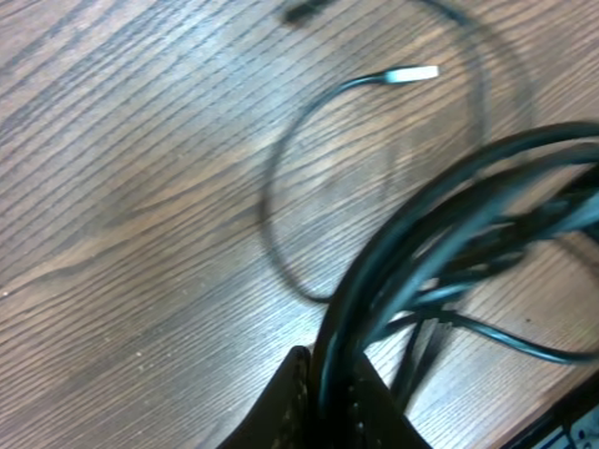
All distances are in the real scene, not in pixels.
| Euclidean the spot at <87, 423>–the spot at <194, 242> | 0.147 m |
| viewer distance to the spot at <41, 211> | 0.257 m |
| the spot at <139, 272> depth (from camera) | 0.276 m |
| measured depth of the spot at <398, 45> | 0.276 m |
